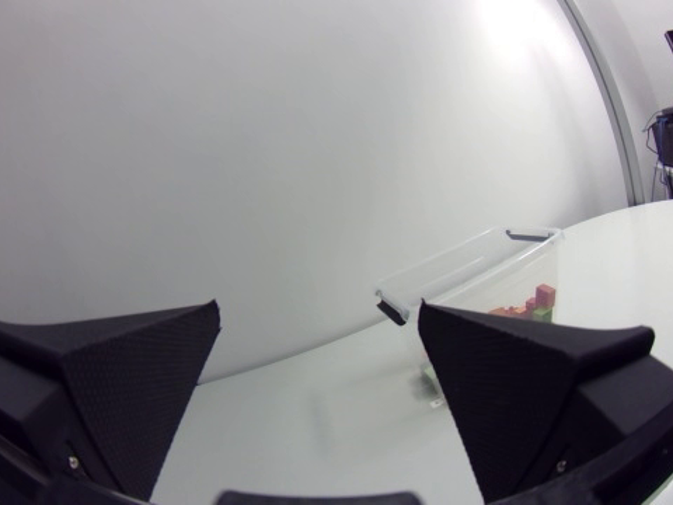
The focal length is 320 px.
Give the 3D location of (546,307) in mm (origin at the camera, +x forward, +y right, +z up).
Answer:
(415, 328, -92)

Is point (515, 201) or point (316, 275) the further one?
point (515, 201)

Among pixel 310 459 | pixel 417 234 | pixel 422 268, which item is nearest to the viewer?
pixel 310 459

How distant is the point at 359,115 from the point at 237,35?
1.288ft

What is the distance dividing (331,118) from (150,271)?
1.941 ft

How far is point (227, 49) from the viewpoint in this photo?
659 mm

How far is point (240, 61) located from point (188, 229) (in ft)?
1.46

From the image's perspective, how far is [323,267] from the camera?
2.522 feet

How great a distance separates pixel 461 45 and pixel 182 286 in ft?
3.47

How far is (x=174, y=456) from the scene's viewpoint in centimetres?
44.0

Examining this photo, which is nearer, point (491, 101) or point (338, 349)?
point (338, 349)

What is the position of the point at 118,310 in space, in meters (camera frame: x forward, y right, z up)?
(0.685, -0.568, -0.165)

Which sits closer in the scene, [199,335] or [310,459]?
[199,335]

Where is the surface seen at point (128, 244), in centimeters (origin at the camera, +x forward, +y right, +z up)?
(67.4, -52.0, 1.1)

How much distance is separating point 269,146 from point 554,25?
129.6 centimetres

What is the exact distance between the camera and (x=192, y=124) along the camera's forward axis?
671 mm

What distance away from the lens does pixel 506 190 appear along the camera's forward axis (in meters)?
0.85

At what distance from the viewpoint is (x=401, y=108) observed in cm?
76.3

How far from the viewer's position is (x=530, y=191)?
2.838 feet

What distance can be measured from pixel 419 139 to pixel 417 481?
2.476 ft

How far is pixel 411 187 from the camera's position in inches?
31.04

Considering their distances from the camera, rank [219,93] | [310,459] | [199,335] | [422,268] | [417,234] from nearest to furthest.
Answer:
1. [199,335]
2. [310,459]
3. [422,268]
4. [219,93]
5. [417,234]

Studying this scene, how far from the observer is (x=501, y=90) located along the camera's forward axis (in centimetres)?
81.5
